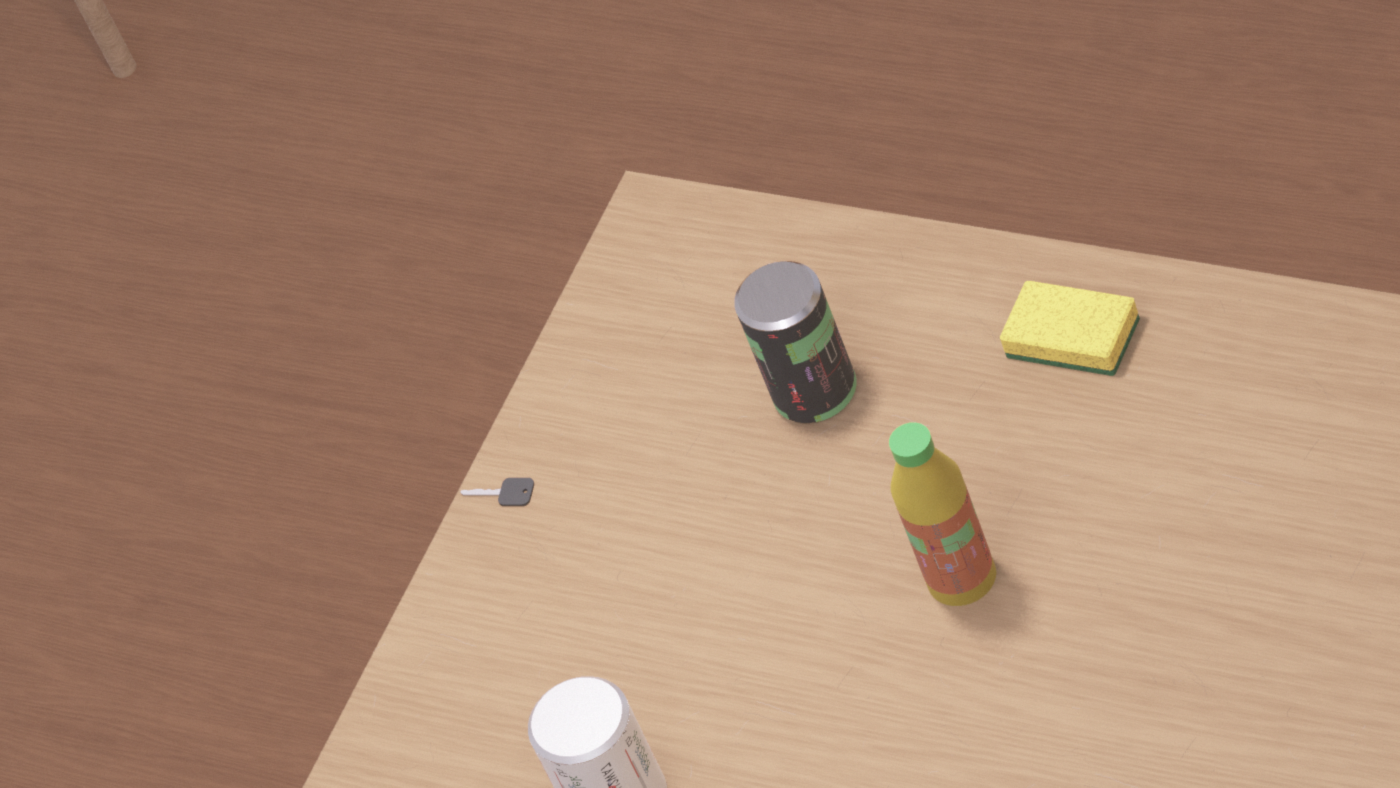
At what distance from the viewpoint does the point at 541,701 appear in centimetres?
332.5

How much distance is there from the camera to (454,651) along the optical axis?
138.44 inches

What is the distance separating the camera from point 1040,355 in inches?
138.88

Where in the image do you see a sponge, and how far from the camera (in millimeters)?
(1070, 328), 3518 millimeters

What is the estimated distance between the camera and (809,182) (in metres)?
4.99

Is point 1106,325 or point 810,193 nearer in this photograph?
point 1106,325

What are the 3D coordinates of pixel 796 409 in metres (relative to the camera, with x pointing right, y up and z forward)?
(0.073, -0.012, 3.545)

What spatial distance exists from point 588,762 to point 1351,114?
1.82 m

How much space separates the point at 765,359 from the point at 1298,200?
1.42 meters

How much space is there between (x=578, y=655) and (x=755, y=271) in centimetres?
31.4

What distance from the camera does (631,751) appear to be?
10.863 feet

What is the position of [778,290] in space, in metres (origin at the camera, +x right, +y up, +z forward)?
(0.058, 0.077, 3.488)

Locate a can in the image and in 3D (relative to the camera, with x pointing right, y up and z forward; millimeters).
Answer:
[591, 738], at (-76, -241, 3293)

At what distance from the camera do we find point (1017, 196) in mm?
4904

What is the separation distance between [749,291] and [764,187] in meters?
1.52

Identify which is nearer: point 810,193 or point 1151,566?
point 1151,566

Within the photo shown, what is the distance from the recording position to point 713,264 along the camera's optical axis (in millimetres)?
3687

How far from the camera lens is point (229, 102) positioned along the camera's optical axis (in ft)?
17.39
